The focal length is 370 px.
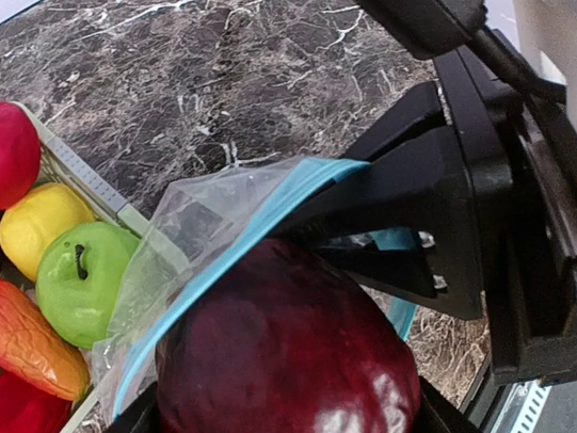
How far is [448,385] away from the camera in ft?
1.03

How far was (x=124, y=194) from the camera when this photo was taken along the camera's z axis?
0.30 m

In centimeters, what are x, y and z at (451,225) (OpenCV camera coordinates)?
(3.7, 0.2, 7.8)

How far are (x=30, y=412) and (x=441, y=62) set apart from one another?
0.928 ft

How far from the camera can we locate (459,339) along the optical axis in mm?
336

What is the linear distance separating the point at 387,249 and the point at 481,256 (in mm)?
41

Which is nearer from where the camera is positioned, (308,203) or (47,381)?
(308,203)

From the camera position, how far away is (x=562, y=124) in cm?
6.5

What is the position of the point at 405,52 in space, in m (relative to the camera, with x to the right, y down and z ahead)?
(0.175, -0.241, 0.487)

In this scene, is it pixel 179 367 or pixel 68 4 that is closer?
pixel 179 367

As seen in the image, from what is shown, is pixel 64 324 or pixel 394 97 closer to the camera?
pixel 64 324

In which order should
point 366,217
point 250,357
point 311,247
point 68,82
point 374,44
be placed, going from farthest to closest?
point 374,44, point 68,82, point 311,247, point 366,217, point 250,357

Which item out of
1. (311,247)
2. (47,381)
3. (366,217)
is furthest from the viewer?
(47,381)

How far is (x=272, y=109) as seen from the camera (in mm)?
379

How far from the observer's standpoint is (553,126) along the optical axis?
6.6 cm

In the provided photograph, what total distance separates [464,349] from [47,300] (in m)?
0.37

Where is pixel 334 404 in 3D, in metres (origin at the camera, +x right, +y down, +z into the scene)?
(0.009, 0.036, 0.063)

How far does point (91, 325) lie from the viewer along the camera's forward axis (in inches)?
6.74

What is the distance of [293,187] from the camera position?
94 mm

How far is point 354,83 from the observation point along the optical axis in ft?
1.40

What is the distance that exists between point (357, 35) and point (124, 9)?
1.056 feet

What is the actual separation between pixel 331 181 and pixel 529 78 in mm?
60

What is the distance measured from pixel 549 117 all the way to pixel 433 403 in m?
0.07
